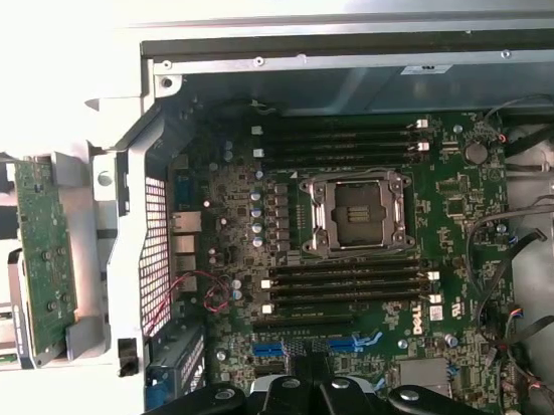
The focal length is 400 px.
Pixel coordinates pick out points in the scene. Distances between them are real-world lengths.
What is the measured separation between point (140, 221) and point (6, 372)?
10.73 inches

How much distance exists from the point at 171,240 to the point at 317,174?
5.51 inches

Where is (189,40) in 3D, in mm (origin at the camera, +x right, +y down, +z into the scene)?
(-47, -90, 213)

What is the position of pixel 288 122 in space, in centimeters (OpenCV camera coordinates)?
(1.0, -7.8, 36.1)

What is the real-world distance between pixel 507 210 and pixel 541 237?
4.1 centimetres

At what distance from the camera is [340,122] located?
361mm

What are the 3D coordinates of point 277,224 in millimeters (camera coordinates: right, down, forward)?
(0, 15, 360)

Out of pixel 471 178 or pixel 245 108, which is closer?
pixel 245 108

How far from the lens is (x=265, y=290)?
35.2cm

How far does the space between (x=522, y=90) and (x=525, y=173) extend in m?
0.11

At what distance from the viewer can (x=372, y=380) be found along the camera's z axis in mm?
359

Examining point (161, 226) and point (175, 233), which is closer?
point (161, 226)

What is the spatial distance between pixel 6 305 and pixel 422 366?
0.38m

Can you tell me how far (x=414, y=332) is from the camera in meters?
0.36

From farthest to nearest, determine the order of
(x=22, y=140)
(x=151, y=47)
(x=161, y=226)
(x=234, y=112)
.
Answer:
1. (x=22, y=140)
2. (x=234, y=112)
3. (x=161, y=226)
4. (x=151, y=47)

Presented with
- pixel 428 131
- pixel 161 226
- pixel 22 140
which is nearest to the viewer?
pixel 161 226

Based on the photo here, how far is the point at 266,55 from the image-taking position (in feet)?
0.70

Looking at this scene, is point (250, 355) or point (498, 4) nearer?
point (250, 355)

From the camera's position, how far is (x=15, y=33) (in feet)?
1.26

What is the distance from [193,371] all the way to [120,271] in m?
0.13

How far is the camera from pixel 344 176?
0.36 meters

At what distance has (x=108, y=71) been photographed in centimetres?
21.3

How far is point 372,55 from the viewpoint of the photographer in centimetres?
21.5
